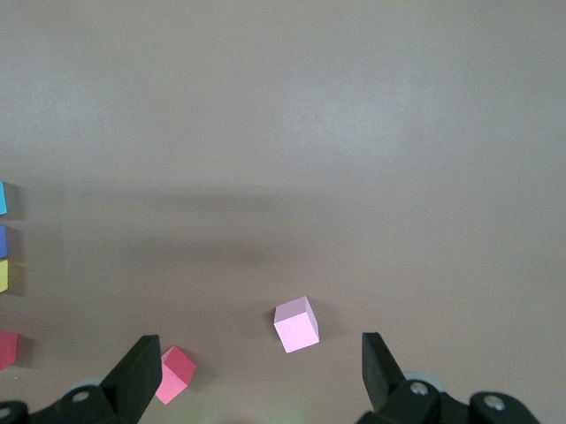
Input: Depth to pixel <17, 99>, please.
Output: Roughly 581mm from the viewpoint.
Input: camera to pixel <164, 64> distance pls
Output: I'd estimate 562mm.
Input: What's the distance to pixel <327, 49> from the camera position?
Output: I'd say 549mm.
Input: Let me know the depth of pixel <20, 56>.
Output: 568mm, roughly.
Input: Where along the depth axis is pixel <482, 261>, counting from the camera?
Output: Estimated at 603mm.
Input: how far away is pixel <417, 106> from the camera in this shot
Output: Estimated at 559mm.
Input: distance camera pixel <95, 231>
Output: It's roughly 620mm from the lens.
